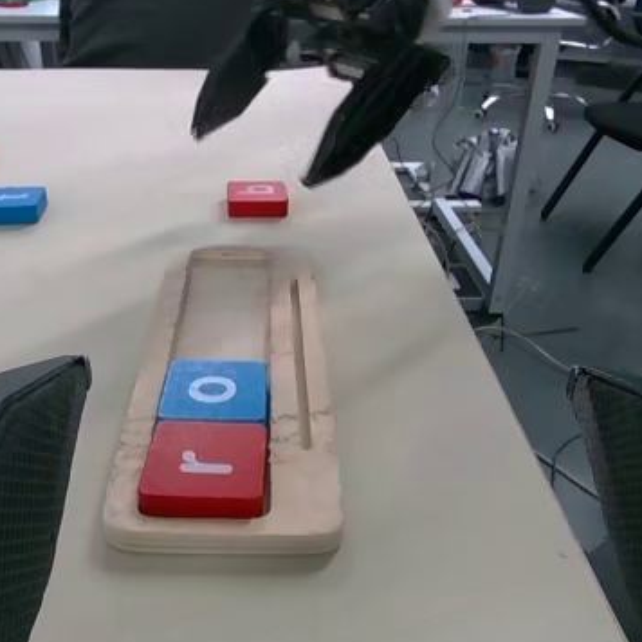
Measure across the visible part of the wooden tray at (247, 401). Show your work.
Real size ≈ 6.3 cm
Edge pixels: (130, 401), (330, 401)
Size in the image = 330 - 130 = 200 px
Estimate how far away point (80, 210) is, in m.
0.39
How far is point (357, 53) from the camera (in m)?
0.30
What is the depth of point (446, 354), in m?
0.27
